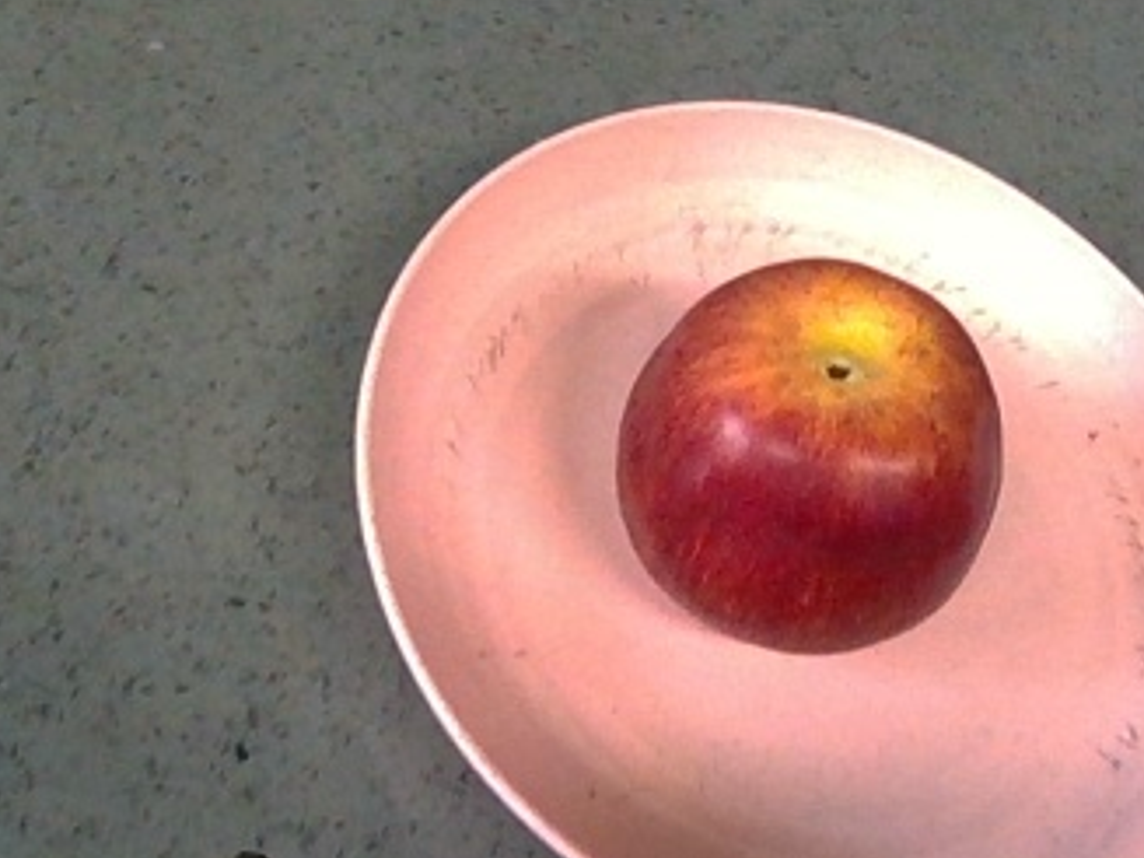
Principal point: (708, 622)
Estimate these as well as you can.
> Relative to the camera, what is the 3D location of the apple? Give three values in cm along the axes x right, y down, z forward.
1.9, -3.5, 26.4
